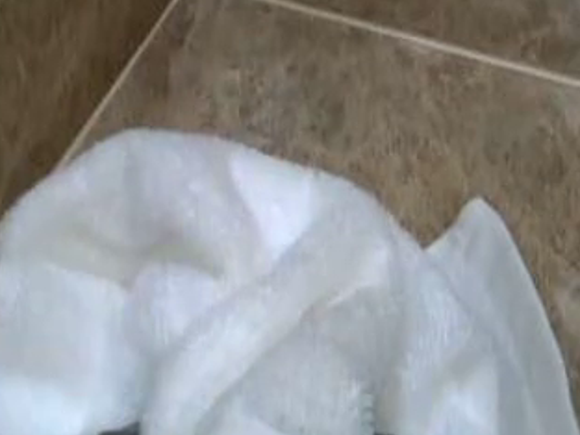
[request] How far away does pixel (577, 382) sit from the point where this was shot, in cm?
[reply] 28.7 cm
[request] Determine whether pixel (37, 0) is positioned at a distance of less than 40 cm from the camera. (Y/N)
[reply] Y
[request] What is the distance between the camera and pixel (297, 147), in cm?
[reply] 36.6 cm
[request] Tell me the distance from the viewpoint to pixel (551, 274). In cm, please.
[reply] 33.0 cm
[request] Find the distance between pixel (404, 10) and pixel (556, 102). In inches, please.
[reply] 4.5 in
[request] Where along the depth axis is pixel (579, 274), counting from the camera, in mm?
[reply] 333 mm
